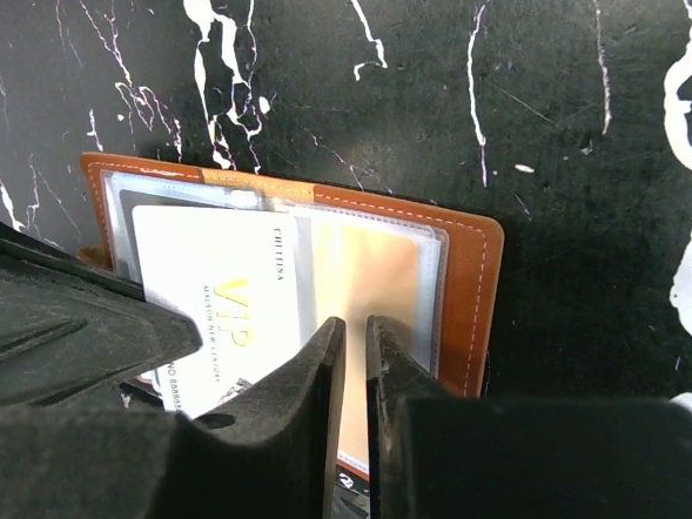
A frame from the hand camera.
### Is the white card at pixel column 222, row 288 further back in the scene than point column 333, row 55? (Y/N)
Y.

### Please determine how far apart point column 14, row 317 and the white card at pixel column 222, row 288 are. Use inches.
Somewhere around 2.4 in.

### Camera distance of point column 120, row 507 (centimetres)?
Point column 120, row 507 sits about 3.2 cm away.

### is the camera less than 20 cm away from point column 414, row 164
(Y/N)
Y.

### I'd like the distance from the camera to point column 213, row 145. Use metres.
Approximately 0.173 m.

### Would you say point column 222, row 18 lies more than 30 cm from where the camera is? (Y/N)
N.

